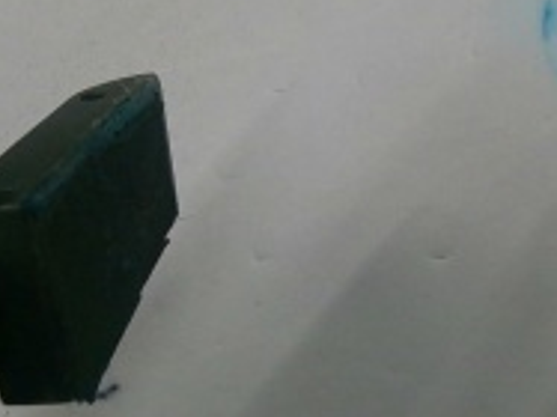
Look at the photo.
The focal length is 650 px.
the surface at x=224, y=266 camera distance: 0.14m
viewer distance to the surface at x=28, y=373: 0.08m
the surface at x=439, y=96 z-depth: 0.14m
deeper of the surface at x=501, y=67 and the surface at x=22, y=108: the surface at x=22, y=108
